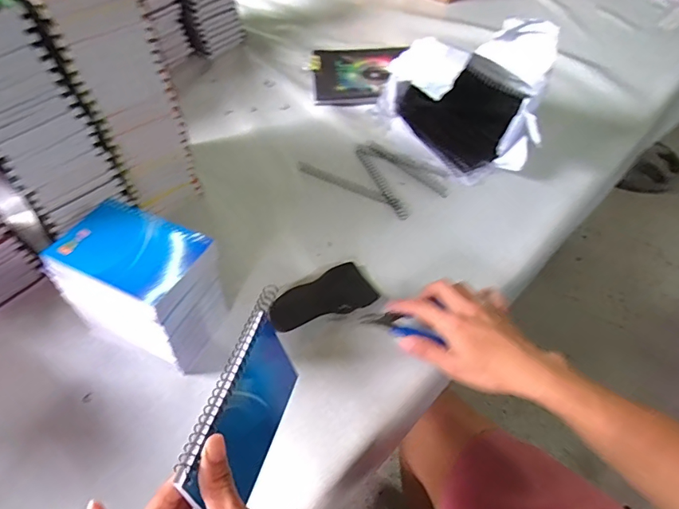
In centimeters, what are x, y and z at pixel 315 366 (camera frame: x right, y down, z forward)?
(-2.4, 11.2, 44.3)

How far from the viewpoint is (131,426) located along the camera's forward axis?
1.338 ft

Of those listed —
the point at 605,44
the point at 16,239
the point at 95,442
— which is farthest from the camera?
the point at 605,44

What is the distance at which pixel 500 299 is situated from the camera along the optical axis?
0.438 meters

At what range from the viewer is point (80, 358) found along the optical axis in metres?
0.446

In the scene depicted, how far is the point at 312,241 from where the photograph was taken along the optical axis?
21.54 inches

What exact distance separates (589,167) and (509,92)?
0.154 m

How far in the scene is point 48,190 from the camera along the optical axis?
1.451 feet

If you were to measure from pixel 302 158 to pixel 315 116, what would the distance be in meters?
0.103

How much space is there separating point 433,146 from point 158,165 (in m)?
0.374

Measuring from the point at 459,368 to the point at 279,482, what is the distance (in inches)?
7.19

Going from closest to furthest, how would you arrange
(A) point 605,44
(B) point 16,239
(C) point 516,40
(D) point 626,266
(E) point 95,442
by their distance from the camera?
(E) point 95,442 → (B) point 16,239 → (C) point 516,40 → (A) point 605,44 → (D) point 626,266

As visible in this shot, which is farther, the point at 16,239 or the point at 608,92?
the point at 608,92

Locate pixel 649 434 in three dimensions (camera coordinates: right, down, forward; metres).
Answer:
(0.233, 0.136, 0.341)

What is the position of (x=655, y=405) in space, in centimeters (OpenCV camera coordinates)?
(89.5, 42.9, 129.0)

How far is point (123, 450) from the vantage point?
0.393m

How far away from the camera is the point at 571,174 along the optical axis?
61.8 centimetres

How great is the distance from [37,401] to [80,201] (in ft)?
0.679

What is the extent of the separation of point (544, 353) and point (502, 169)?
0.994 feet

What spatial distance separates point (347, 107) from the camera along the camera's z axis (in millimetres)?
707

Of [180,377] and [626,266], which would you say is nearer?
[180,377]

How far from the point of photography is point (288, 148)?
66.2 cm
